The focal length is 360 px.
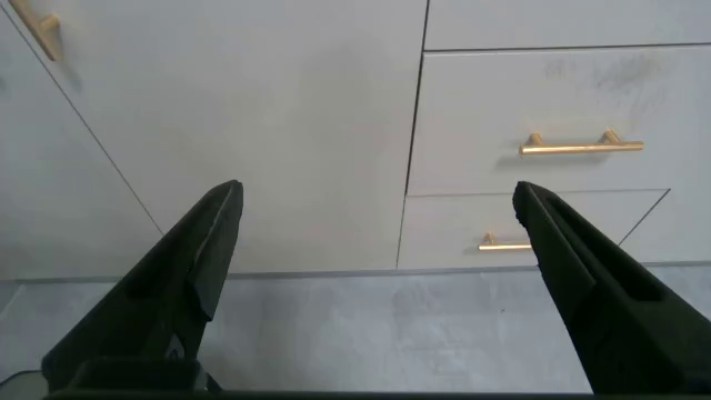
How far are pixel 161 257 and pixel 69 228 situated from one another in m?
0.691

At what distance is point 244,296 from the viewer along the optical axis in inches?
27.98

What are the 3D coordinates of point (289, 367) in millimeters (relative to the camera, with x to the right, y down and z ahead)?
(-111, 292, 633)

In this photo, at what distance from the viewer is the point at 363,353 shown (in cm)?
64.0

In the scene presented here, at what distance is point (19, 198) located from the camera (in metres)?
0.554

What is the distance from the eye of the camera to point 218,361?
64.3 cm

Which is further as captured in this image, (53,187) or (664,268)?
(664,268)

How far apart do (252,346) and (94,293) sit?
0.363 m

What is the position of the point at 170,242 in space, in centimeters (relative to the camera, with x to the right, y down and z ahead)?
(-5.0, 1.2, 10.0)

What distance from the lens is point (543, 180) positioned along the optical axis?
56.5cm

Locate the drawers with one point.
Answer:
(557, 112)

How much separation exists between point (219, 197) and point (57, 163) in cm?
52.3

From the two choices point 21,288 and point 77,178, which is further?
point 21,288

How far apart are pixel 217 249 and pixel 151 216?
1.920ft

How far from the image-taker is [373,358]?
63.6cm

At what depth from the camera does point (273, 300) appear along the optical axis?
703 millimetres

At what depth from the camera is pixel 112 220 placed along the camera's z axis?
61.5 centimetres
